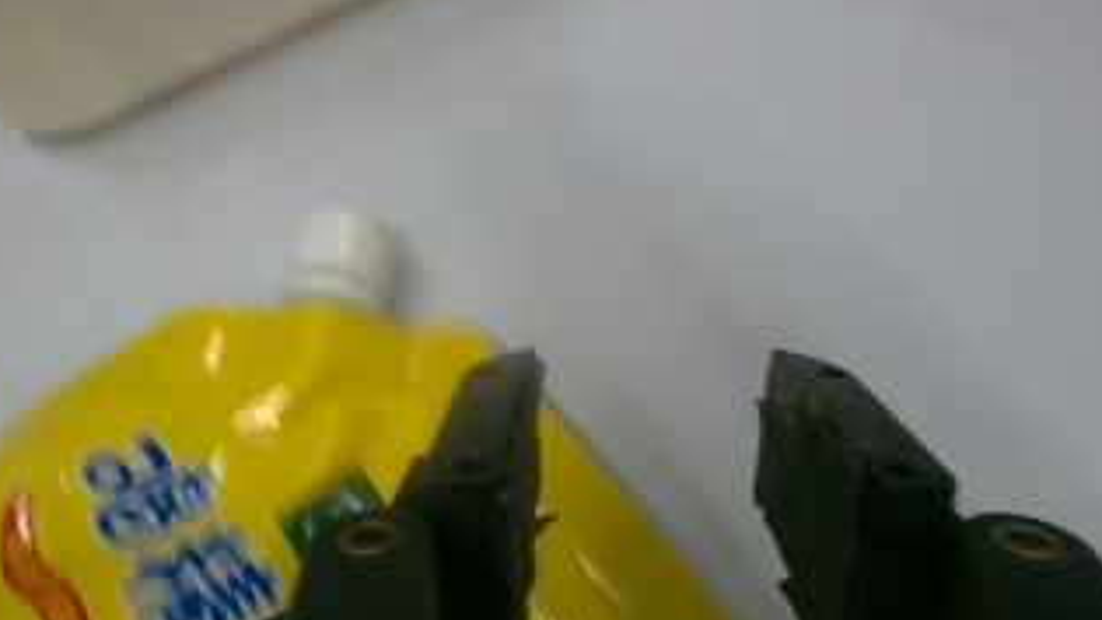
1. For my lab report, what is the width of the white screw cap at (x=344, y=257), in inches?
0.9 in
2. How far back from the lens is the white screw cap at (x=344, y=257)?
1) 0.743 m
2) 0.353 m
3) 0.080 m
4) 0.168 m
4
